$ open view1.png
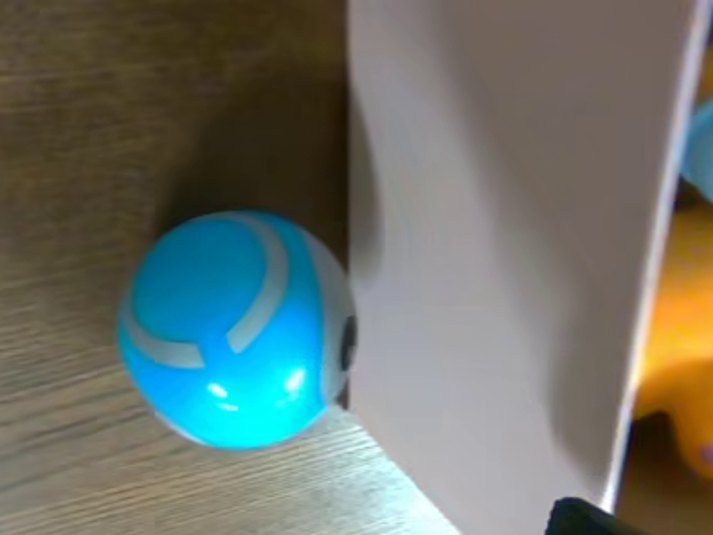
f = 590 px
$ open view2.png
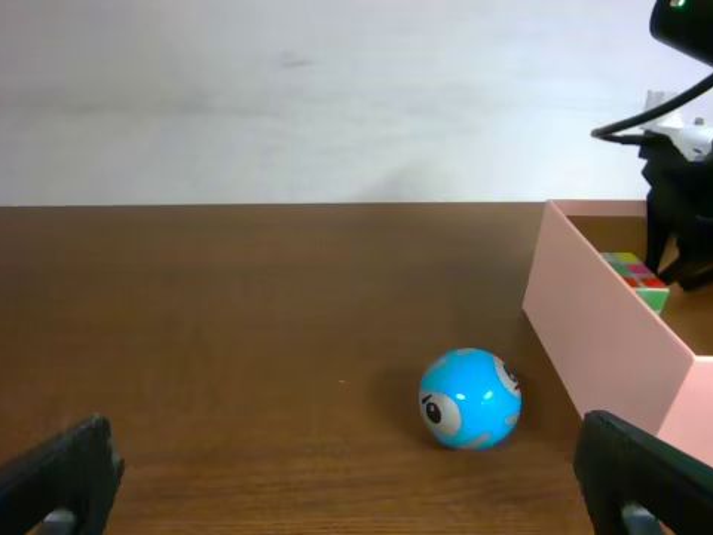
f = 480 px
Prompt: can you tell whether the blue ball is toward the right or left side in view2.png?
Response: right

